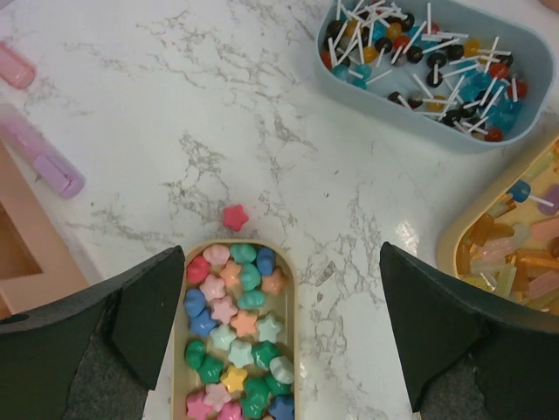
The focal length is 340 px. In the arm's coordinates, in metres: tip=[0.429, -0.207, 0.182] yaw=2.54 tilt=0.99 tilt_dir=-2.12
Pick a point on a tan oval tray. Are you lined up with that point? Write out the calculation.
Tan oval tray: at (284, 305)
Where the gripper would land if lowered straight down: (299, 252)
Gap right in the image ≈ -0.014 m
Gap up in the image ≈ -0.047 m
Image right, in the arm's axes = (cos(yaw), sin(yaw)) = (cos(2.54), sin(2.54)) = (-0.824, 0.566)
Image up, in the arm's axes = (-sin(yaw), cos(yaw)) = (-0.566, -0.824)
Move = gap right × image right + gap up × image up = -0.014 × (-0.824, 0.566) + (-0.047) × (-0.566, -0.824) = (0.038, 0.031) m
Target = tip + move = (0.429, -0.207) + (0.038, 0.031) = (0.467, -0.176) m
Length of the move = √(0.038² + 0.031²) = 0.049 m
Lined up (within 0.02 m)? 0.049 ≥ 0.02, so no
